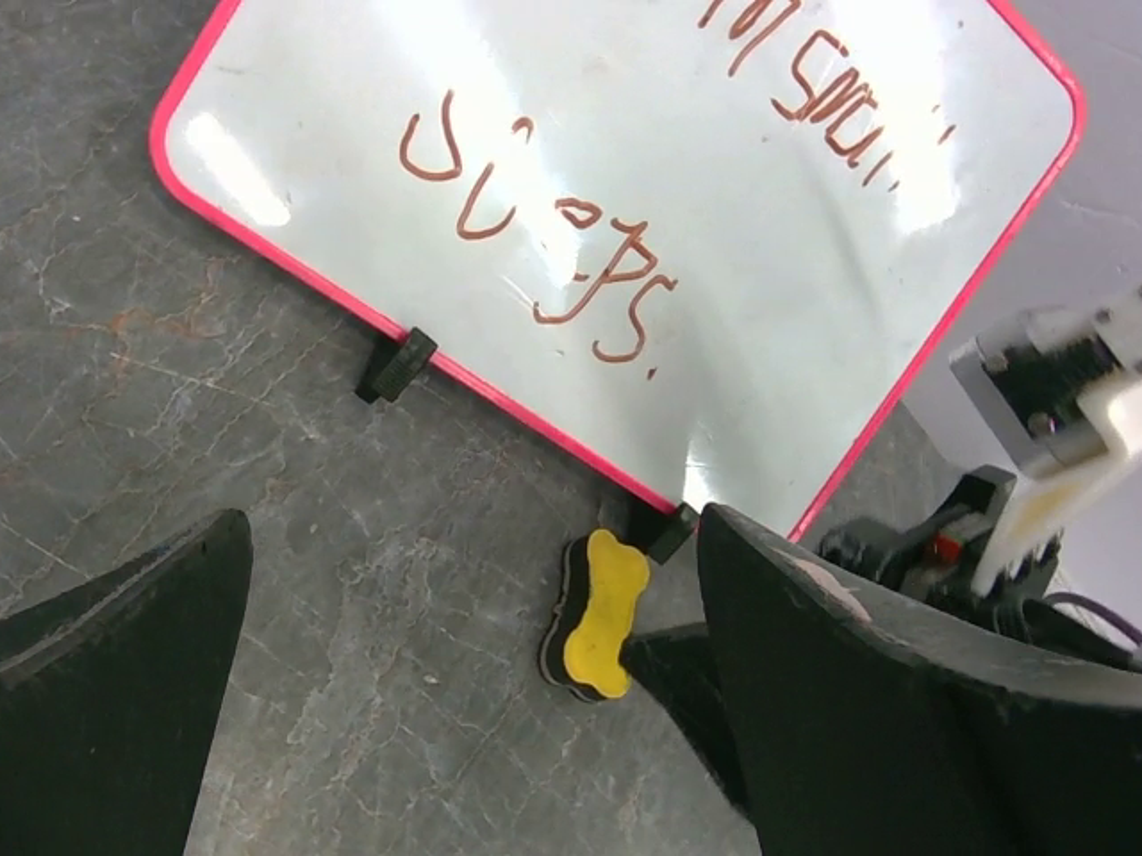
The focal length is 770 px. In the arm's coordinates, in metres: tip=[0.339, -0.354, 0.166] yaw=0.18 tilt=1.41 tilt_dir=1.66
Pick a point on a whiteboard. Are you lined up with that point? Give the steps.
Whiteboard: at (682, 200)
Going straight down, the gripper lands at: (250, 668)
Error right in the picture: about 0.134 m
Error up in the picture: about 0.194 m
Picture right, in the arm's axes = (cos(yaw), sin(yaw)) = (cos(0.18), sin(0.18)) = (0.984, 0.179)
Picture up, in the arm's axes = (-sin(yaw), cos(yaw)) = (-0.179, 0.984)
Move = error right * picture right + error up * picture up = 0.134 * (0.984, 0.179) + 0.194 * (-0.179, 0.984) = (0.097, 0.215) m
New position = tip + move = (0.339, -0.354) + (0.097, 0.215) = (0.436, -0.139) m
Length of the move = sqrt(0.097^2 + 0.215^2) = 0.236 m
Lined up (within 0.02 m)? 0.236 >= 0.02, so no
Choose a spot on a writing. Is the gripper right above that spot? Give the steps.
Writing: at (634, 259)
Going straight down, the gripper lands at: (250, 668)
Error right in the picture: about 0.123 m
Error up in the picture: about 0.174 m
Picture right, in the arm's axes = (cos(yaw), sin(yaw)) = (cos(0.18), sin(0.18)) = (0.984, 0.179)
Picture up, in the arm's axes = (-sin(yaw), cos(yaw)) = (-0.179, 0.984)
Move = error right * picture right + error up * picture up = 0.123 * (0.984, 0.179) + 0.174 * (-0.179, 0.984) = (0.090, 0.193) m
New position = tip + move = (0.339, -0.354) + (0.090, 0.193) = (0.429, -0.161) m
Length of the move = sqrt(0.090^2 + 0.193^2) = 0.213 m
Lined up (within 0.02 m)? 0.213 >= 0.02, so no
